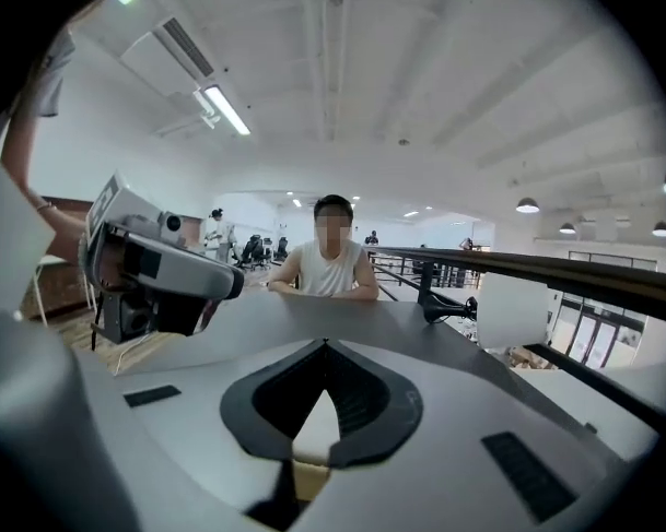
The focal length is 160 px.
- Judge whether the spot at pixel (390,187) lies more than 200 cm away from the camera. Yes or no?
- yes
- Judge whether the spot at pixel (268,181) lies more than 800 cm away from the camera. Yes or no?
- no
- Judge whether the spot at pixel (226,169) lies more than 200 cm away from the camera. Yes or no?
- yes
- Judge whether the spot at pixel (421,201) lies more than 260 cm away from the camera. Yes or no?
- yes
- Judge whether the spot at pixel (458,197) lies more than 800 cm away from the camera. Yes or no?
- no
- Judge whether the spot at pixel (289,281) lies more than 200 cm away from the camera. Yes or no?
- no
